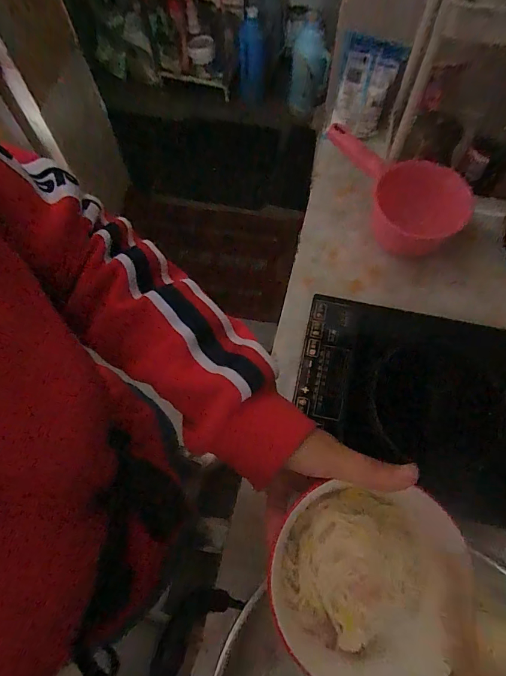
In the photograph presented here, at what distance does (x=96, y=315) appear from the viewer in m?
0.281

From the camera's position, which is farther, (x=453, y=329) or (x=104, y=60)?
(x=104, y=60)

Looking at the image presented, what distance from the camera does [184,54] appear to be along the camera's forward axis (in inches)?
73.72

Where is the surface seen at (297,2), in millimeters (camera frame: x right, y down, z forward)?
(190, -1413, 1727)

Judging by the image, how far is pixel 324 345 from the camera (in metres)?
0.572

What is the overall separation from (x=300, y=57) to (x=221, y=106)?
47.3 centimetres

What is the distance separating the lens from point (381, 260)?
674mm

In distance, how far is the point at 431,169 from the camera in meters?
0.631

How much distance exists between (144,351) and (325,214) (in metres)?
0.538

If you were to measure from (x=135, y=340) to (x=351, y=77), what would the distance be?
786mm

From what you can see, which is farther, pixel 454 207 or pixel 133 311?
pixel 454 207

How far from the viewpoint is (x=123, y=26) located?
6.143 ft

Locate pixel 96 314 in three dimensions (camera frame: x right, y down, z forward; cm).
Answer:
(-11.2, -1.6, 28.0)

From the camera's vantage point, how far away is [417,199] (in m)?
0.640

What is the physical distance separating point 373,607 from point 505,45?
27.32 inches

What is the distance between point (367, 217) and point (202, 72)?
1679mm

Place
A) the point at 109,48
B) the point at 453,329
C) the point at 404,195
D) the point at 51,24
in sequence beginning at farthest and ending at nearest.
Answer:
the point at 109,48 → the point at 51,24 → the point at 404,195 → the point at 453,329

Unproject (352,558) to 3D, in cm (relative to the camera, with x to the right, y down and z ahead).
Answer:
(6.6, 14.7, 24.5)

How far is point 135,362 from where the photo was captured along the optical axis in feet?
0.960

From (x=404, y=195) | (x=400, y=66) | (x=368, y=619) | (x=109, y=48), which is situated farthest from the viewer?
(x=109, y=48)

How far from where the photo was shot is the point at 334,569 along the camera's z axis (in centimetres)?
24.6

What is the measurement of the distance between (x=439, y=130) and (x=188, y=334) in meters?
0.637

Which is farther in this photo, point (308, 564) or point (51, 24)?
point (51, 24)
